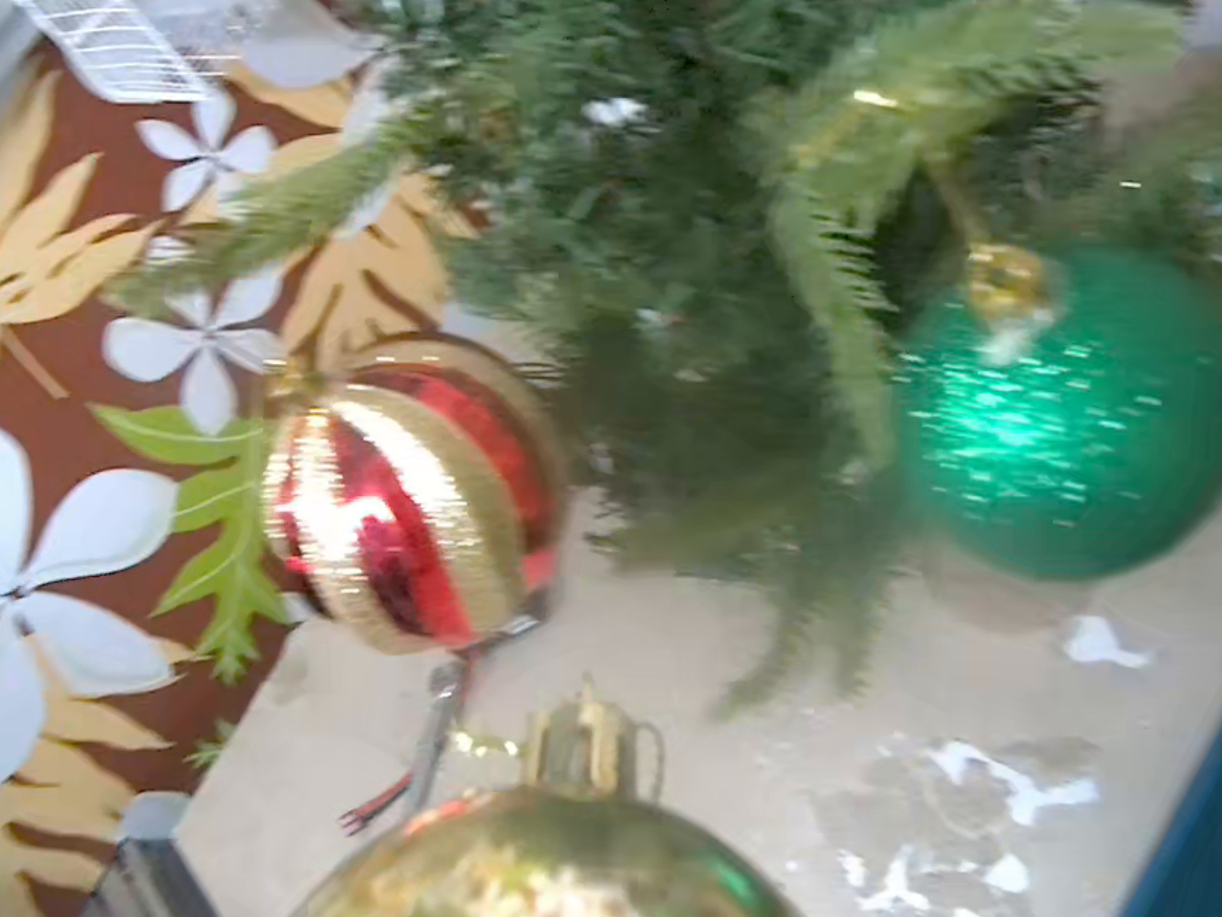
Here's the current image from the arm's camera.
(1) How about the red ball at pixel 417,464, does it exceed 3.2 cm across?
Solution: Yes.
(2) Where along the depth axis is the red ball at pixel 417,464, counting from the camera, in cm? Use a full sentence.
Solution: From the lens, the red ball at pixel 417,464 is about 21 cm away.
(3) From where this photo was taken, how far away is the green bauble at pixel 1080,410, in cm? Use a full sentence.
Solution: In this image, the depth of the green bauble at pixel 1080,410 is roughly 15 cm.
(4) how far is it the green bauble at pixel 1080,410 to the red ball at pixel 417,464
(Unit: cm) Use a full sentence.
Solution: The direct distance between the green bauble at pixel 1080,410 and the red ball at pixel 417,464 works out to 13 cm.
